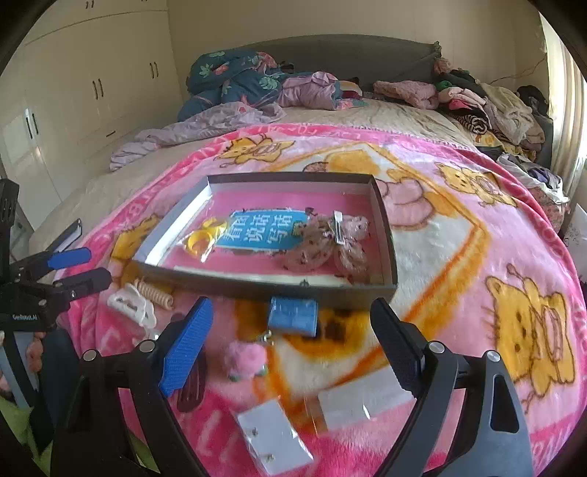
How far away from the viewer does the spot at pixel <222, 257> sit? Use cm. Round it. approx. 28 centimetres
Can you tell how far the spot at pixel <203, 75> is from the camera? Use cm. Round it. approx. 106 centimetres
Tell me whether the spot at pixel <473, 171> is closer to the camera than the spot at pixel <350, 420>. Yes or no? no
Depth of the spot at pixel <455, 170> from the viewer? Use cm. Round it. approx. 44 centimetres
Between the spot at pixel <275, 96> and the spot at pixel <222, 257>, how far is it? Use cm. Round it. approx. 122 centimetres
